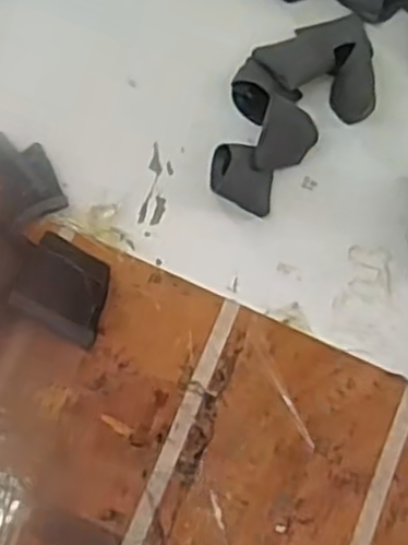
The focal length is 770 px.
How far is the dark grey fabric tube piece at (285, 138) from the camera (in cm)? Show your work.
Opposite edges: (274, 95), (274, 172)
Physical size ≈ 4.6 cm
Apparent size = 172 − 95 = 77 px
Distance = focal length × physical size / apparent size = 770 × 4.6 / 77 = 46.0 cm
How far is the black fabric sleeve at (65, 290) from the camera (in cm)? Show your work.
Opposite edges: (20, 264), (103, 311)
Physical size ≈ 5.3 cm
Apparent size = √((103 − 20)² + (311 − 264)²) = 95 px
Distance = focal length × physical size / apparent size = 770 × 5.3 / 95 = 43.0 cm
